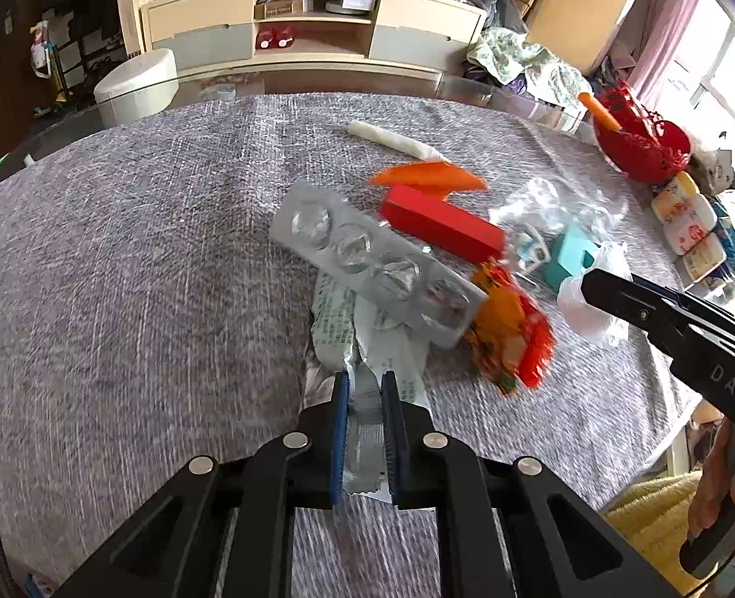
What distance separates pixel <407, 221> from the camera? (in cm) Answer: 18.0cm
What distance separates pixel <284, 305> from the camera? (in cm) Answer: 15.2cm
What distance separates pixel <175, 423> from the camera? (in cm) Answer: 11.5cm
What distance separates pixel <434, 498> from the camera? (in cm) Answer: 6.3cm
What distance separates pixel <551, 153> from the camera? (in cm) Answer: 29.4cm
